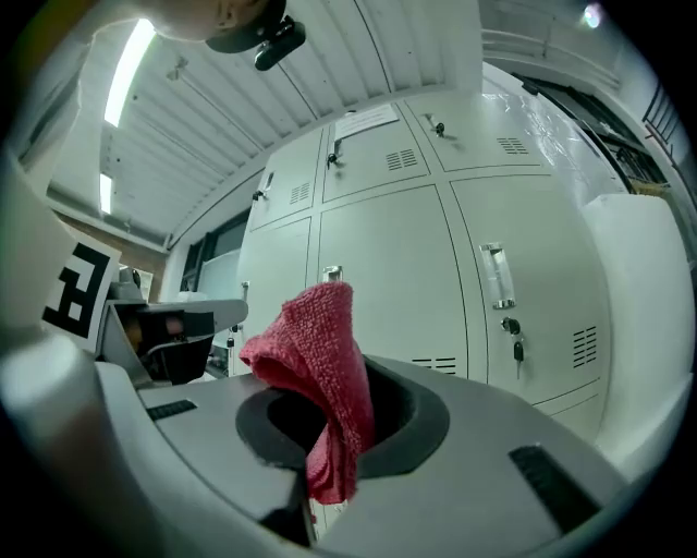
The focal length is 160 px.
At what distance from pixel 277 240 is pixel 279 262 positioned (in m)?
0.07

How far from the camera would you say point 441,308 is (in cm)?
23.5

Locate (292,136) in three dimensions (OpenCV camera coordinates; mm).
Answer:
(-588, -1456, 1375)

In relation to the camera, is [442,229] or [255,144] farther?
[255,144]

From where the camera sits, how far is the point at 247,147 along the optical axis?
56.19 inches

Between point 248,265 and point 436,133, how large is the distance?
64.0cm

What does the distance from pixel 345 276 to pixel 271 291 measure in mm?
201

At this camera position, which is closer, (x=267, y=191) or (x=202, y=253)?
(x=267, y=191)

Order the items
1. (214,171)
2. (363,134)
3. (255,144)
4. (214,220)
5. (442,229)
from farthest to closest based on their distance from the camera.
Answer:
(214,220) → (214,171) → (255,144) → (363,134) → (442,229)

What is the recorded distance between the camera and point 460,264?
239mm

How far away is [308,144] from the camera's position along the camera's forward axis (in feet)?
1.72

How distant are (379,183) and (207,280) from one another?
3.11 meters

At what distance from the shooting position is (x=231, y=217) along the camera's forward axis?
231.0cm

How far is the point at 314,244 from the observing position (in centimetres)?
36.9

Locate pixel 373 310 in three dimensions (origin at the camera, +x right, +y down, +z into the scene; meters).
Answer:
(0.042, 0.058, 0.278)

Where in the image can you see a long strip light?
[124, 71]

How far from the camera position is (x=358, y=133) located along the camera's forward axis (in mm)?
428

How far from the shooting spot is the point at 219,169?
5.334 feet

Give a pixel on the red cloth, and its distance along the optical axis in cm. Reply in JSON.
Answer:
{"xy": [327, 361], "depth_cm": 5.3}
